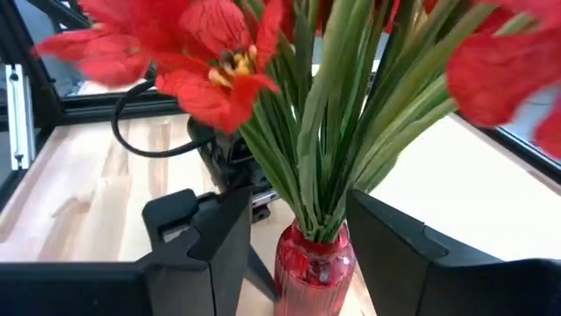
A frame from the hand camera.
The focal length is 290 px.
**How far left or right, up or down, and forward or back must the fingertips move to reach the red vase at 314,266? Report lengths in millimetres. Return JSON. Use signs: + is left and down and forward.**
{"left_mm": -9, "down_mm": 59, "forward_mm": 32}

